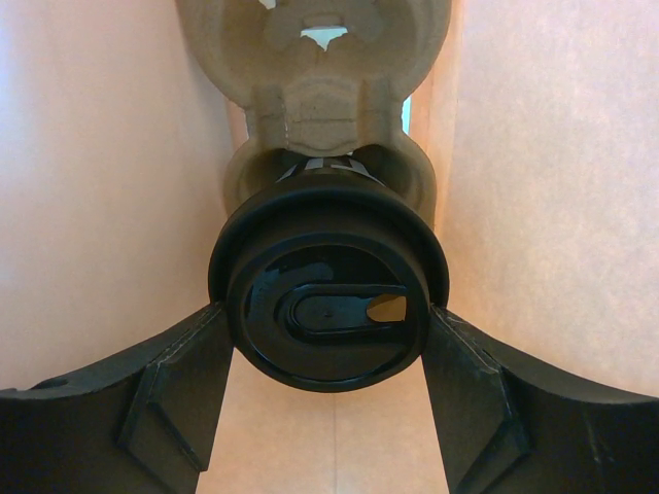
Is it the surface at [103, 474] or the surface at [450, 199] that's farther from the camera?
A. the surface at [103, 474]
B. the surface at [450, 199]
B. the surface at [450, 199]
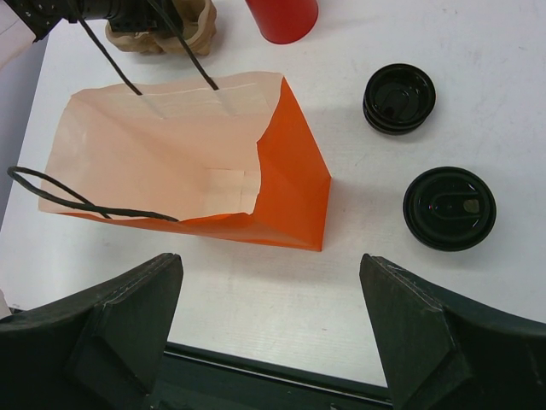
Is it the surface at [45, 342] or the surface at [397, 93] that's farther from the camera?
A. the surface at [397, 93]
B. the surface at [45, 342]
A. the surface at [397, 93]
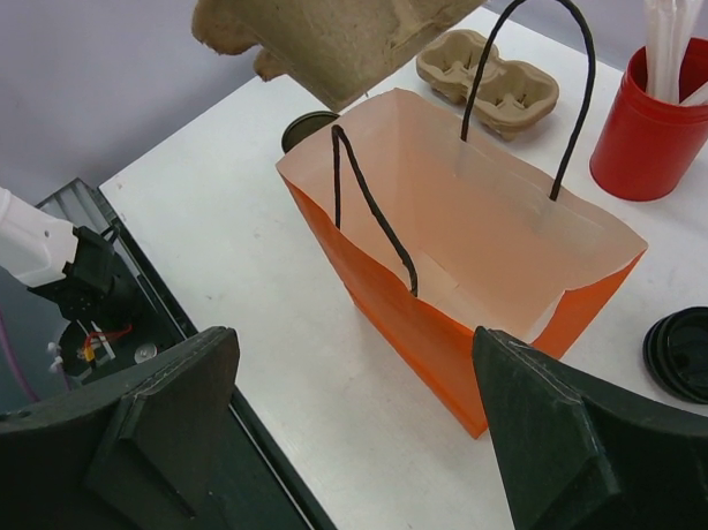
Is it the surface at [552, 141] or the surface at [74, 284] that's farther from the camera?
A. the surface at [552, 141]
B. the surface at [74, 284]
A. the surface at [552, 141]
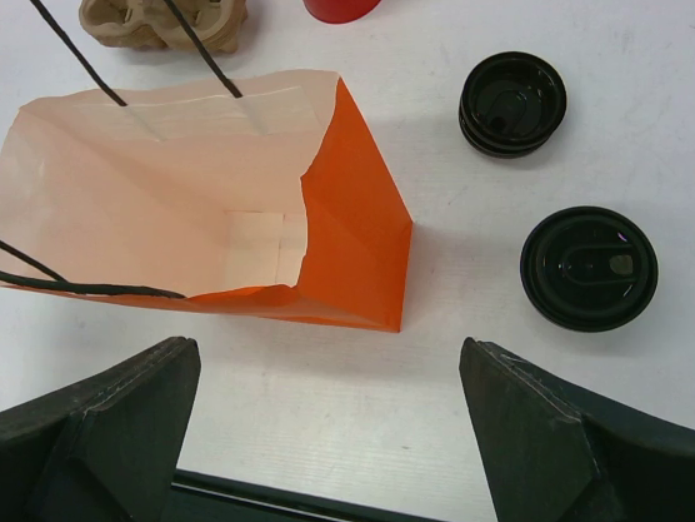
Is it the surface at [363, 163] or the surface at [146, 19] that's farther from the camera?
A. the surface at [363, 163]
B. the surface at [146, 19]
B. the surface at [146, 19]
